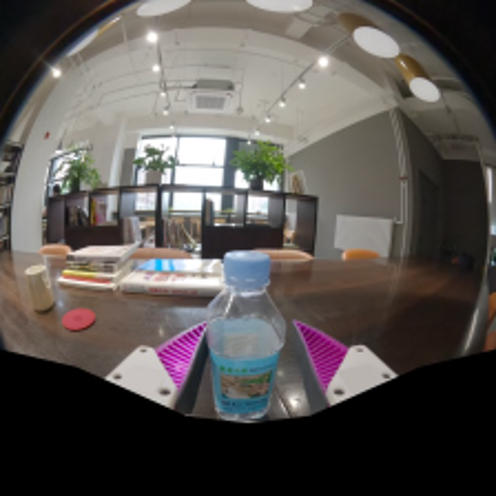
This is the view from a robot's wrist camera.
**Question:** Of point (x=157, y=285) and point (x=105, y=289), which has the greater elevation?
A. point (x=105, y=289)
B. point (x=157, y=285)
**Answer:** B

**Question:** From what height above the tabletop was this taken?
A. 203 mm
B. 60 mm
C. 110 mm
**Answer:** A

